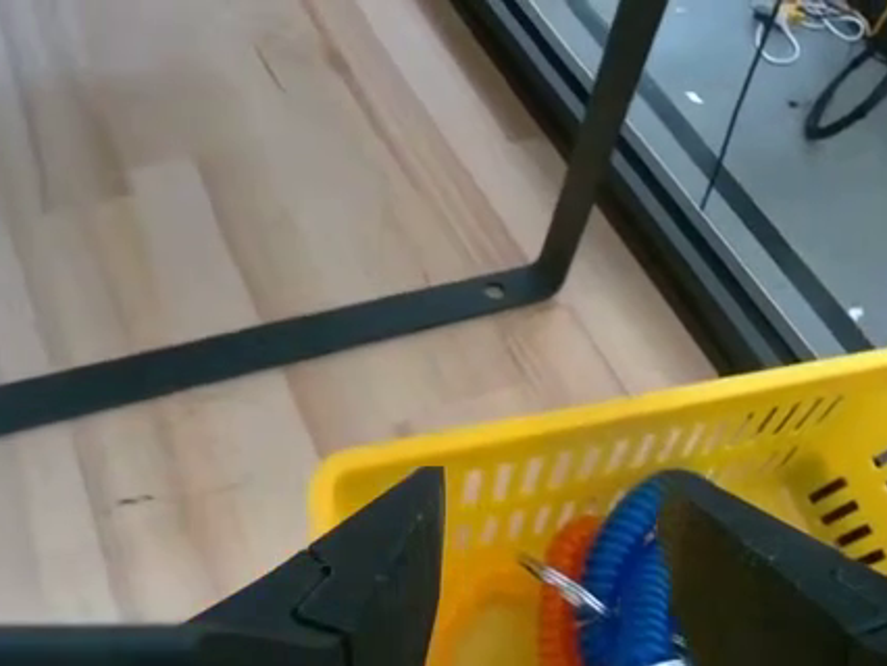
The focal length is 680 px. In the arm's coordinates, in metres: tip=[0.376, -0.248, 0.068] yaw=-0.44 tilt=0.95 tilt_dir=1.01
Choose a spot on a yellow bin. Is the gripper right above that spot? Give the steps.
Yellow bin: at (819, 450)
Where the gripper would land: (495, 607)
Error right in the picture ≈ 0.089 m
Error up in the picture ≈ 0.043 m
Picture right, in the arm's axes = (cos(yaw), sin(yaw)) = (cos(-0.44), sin(-0.44)) = (0.905, -0.426)
Picture up, in the arm's axes = (-sin(yaw), cos(yaw)) = (0.426, 0.905)
Move = error right × picture right + error up × picture up = 0.089 × (0.905, -0.426) + 0.043 × (0.426, 0.905) = (0.099, 0.001) m
Target = tip + move = (0.376, -0.248) + (0.099, 0.001) = (0.475, -0.247) m
Length of the move = √(0.099² + 0.001²) = 0.099 m
Lined up (within 0.02 m)? 0.099 ≥ 0.02, so no
